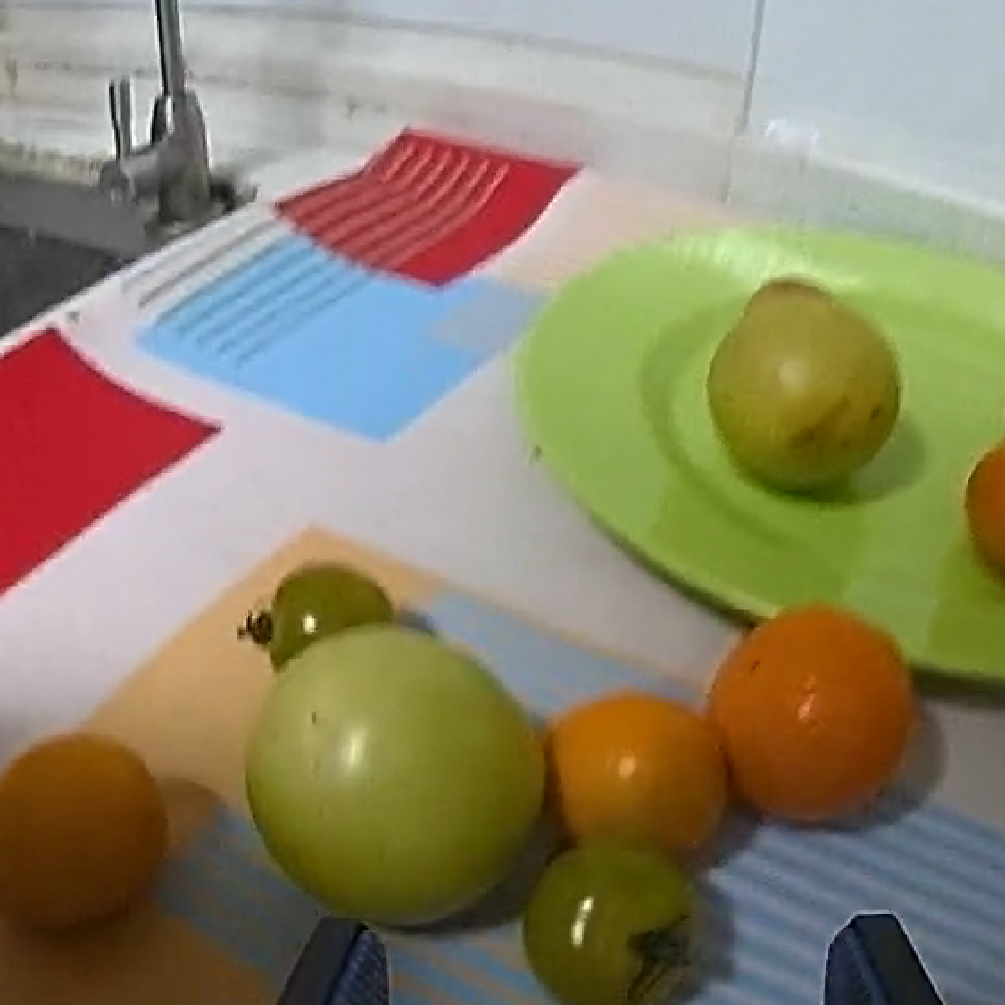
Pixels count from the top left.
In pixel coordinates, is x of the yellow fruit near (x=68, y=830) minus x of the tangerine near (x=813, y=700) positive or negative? Negative
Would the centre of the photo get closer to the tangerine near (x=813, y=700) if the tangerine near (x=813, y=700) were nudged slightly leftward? Yes
